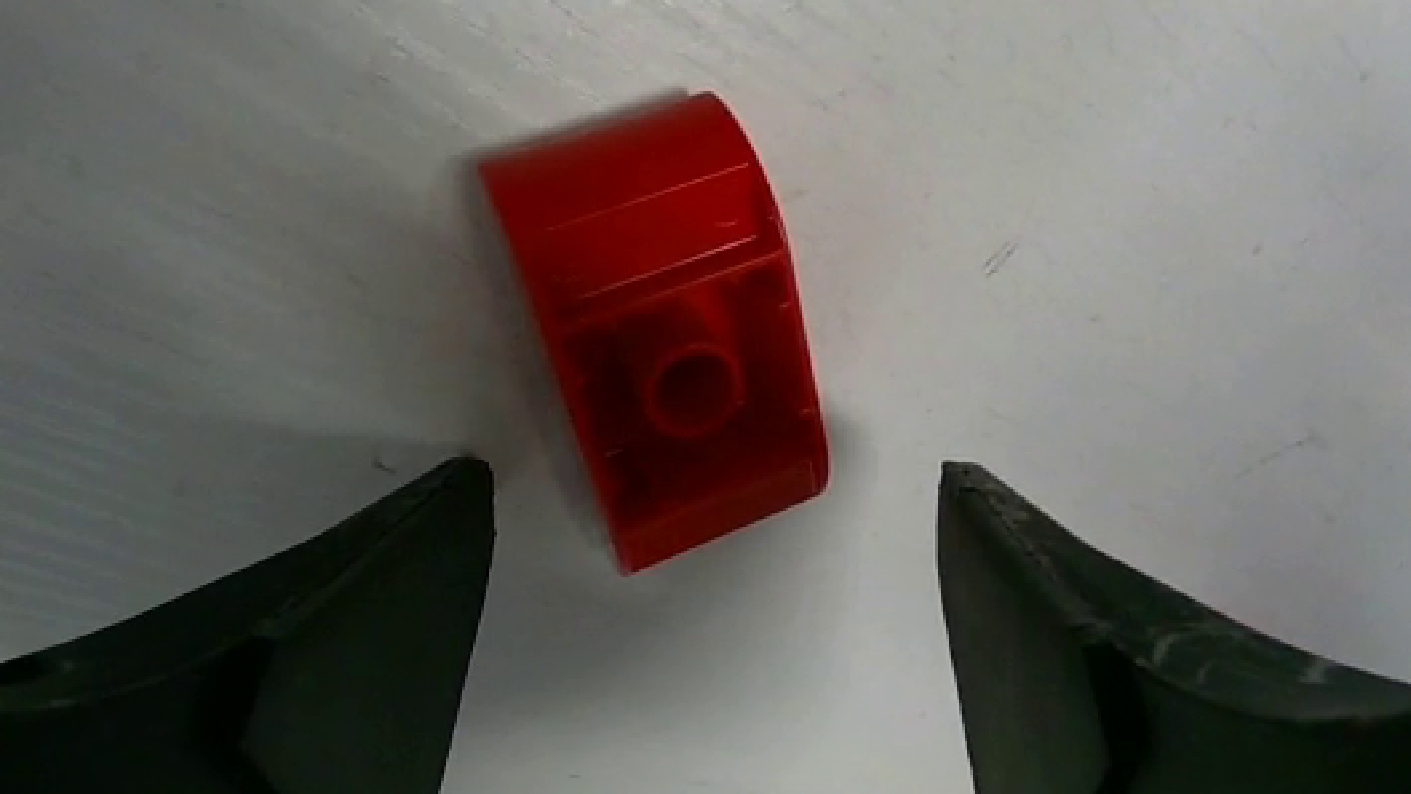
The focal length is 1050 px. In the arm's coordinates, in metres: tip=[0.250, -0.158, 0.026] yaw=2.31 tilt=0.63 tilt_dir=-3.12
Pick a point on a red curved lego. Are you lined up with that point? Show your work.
Red curved lego: at (677, 343)
Going straight down, the gripper lands at: (709, 483)
Offset right in the picture ≈ -0.007 m
Offset up in the picture ≈ 0.025 m
Picture right, in the arm's axes = (cos(yaw), sin(yaw)) = (cos(2.31), sin(2.31)) = (-0.674, 0.739)
Picture up, in the arm's axes = (-sin(yaw), cos(yaw)) = (-0.739, -0.674)
Move = offset right × picture right + offset up × picture up = -0.007 × (-0.674, 0.739) + 0.025 × (-0.739, -0.674) = (-0.014, -0.022) m
New position = tip + move = (0.250, -0.158) + (-0.014, -0.022) = (0.236, -0.180) m
Length of the move = √((-0.014)² + (-0.022)²) = 0.026 m
Lined up (within 0.02 m)? 0.026 ≥ 0.02, so no
